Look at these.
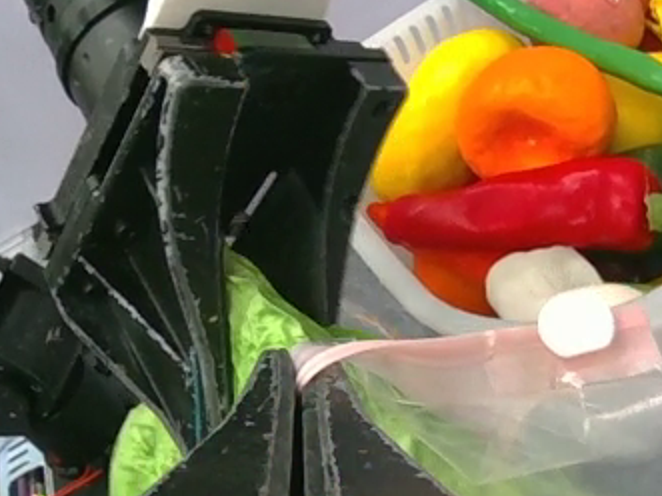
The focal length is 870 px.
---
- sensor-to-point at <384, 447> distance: 9.8 cm
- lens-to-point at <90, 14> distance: 26.3 cm
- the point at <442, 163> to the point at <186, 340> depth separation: 25.6 cm
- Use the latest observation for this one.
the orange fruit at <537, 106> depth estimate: 43.4 cm
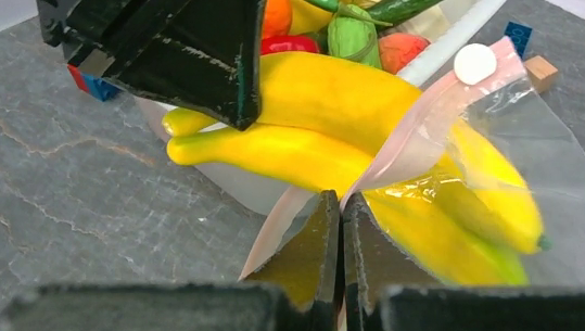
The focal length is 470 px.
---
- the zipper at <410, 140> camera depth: 15.5 cm
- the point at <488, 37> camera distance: 56.1 cm
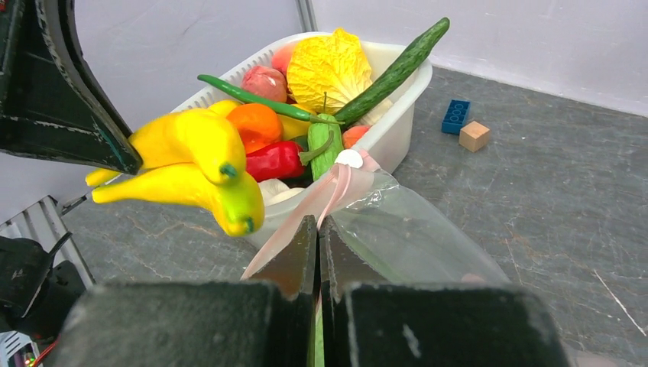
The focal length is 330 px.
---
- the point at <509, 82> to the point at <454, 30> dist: 14.4 cm
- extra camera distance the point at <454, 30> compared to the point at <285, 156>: 23.2 cm
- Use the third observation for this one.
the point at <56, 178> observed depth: 64.4 cm
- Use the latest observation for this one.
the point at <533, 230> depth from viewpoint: 40.0 cm
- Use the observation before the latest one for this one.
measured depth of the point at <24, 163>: 47.1 cm
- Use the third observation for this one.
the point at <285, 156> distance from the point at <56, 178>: 53.8 cm
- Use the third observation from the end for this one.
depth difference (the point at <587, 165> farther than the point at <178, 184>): 20.5 cm
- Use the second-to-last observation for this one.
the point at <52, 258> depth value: 41.1 cm
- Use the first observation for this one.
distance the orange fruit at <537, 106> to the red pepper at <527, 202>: 4.8 cm
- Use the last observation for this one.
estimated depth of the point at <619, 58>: 48.4 cm
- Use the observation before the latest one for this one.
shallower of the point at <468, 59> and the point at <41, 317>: the point at <41, 317>
